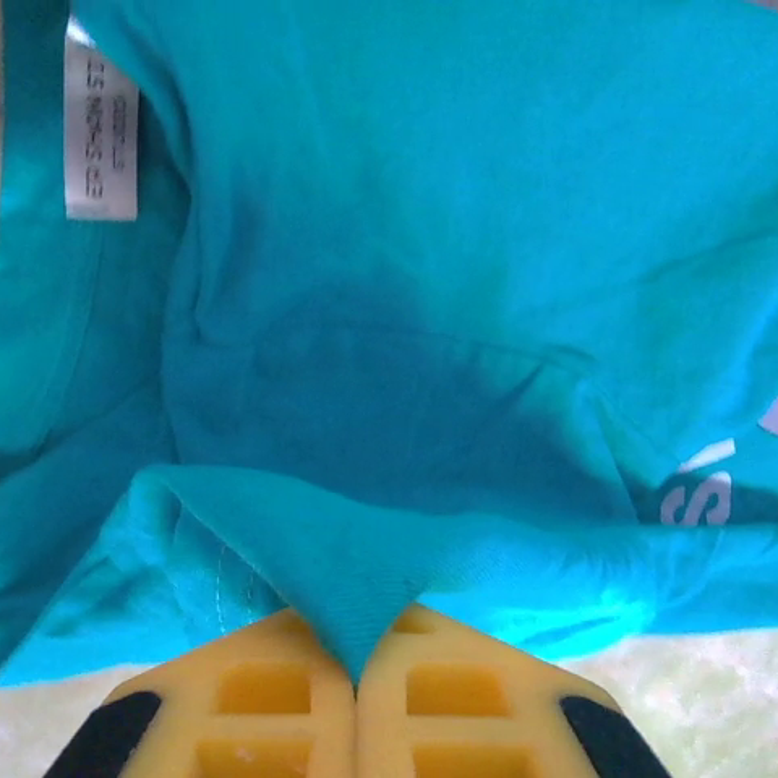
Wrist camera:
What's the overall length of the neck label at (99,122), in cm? My estimate is 3.7 centimeters.
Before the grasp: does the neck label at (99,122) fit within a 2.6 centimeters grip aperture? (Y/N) Y.
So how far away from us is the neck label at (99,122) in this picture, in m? 0.146 meters from the camera.
